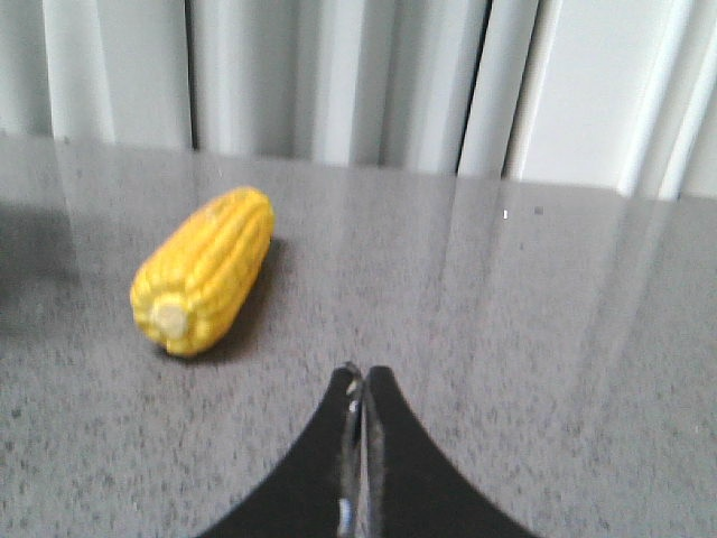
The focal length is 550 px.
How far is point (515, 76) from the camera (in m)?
0.606
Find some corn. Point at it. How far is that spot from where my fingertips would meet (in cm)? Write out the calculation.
Where the fingertips would meet: at (366, 406), depth ≈ 11.7 cm
Corn: at (191, 290), depth ≈ 25.0 cm
Forward = object depth − fingertip depth = 25.0 − 11.7 = 13.3 cm
Right of the fingertips ≈ -7.9 cm
Down from the fingertips ≈ -1.7 cm
Straight-line distance = √(forward² + right² + down²) = √(13.3² + (-7.9)² + (-1.7)²) = 15.6 cm
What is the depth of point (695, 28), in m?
0.563
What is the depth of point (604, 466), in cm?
23.4
